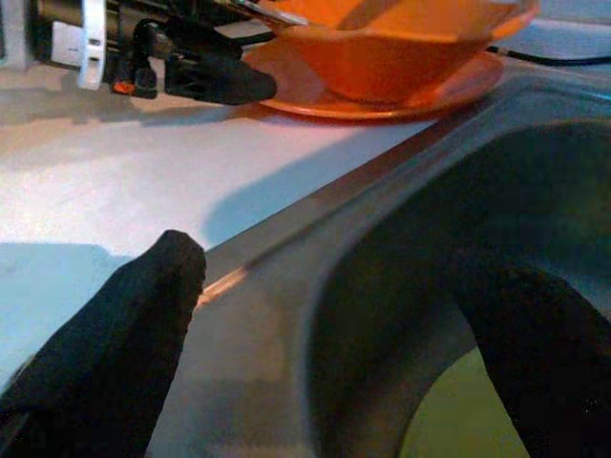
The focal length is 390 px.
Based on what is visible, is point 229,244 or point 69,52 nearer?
point 229,244

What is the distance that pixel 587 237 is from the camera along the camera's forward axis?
317mm

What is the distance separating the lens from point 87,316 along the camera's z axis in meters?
0.066

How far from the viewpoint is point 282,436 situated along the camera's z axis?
0.108m

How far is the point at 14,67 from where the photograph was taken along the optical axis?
20.3cm

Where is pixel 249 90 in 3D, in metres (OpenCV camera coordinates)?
(-0.035, -0.090, 0.258)

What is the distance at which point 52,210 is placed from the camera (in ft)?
0.659

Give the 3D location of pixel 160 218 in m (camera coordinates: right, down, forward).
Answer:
(-0.072, -0.003, 0.194)

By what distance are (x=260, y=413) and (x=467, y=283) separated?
0.069m

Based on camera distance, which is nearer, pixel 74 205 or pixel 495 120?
pixel 74 205

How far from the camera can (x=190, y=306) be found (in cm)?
9.2

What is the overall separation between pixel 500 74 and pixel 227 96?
9.06 inches

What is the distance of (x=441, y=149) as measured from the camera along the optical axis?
247mm

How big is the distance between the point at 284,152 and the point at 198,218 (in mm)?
79

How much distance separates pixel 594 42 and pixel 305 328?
0.396 m

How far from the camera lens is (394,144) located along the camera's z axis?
0.822 feet

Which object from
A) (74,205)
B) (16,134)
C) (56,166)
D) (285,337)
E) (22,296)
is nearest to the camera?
(285,337)

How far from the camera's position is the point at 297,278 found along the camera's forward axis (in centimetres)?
15.7

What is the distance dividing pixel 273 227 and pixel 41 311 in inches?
3.92

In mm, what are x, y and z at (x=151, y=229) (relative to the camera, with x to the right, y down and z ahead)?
(-74, 3, 187)

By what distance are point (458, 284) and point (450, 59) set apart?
185mm

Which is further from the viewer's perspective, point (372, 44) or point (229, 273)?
point (372, 44)

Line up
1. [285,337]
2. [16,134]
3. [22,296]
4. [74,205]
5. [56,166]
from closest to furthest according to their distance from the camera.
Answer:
[285,337] → [22,296] → [74,205] → [56,166] → [16,134]
